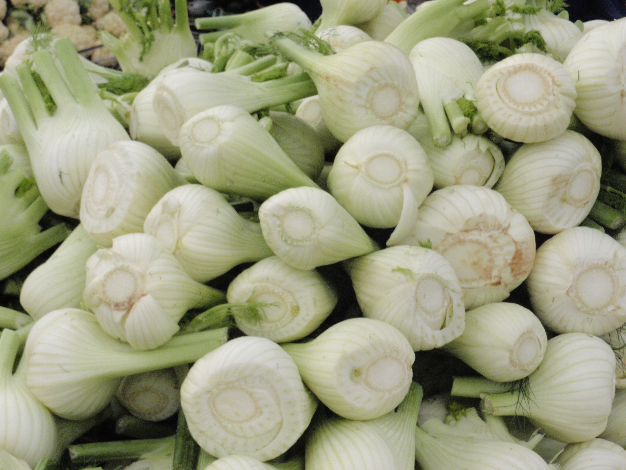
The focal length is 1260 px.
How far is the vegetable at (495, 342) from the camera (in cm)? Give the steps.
Edges: (465, 313), (540, 363)
Real size ≈ 7.8 cm
Apparent size = √((540 - 465)² + (363 - 313)²) = 90 px
Distance from the camera = focal length · real size / apparent size = 1260 · 7.8 / 90 = 109.2 cm
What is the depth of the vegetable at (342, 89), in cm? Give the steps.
Edges: (273, 41), (415, 117)
Real size ≈ 16.0 cm
Apparent size = √((415 - 273)² + (117 - 41)²) = 161 px
Distance from the camera = focal length · real size / apparent size = 1260 · 16.0 / 161 = 125.2 cm
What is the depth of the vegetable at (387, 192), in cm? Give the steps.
Edges: (336, 154), (416, 218)
Real size ≈ 9.6 cm
Apparent size = √((416 - 336)² + (218 - 154)²) = 102 px
Distance from the camera = focal length · real size / apparent size = 1260 · 9.6 / 102 = 118.6 cm
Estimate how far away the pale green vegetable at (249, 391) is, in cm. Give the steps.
Edges: (180, 398), (317, 399)
Real size ≈ 11.8 cm
Apparent size = √((317 - 180)² + (399 - 398)²) = 137 px
Distance from the camera = focal length · real size / apparent size = 1260 · 11.8 / 137 = 108.5 cm
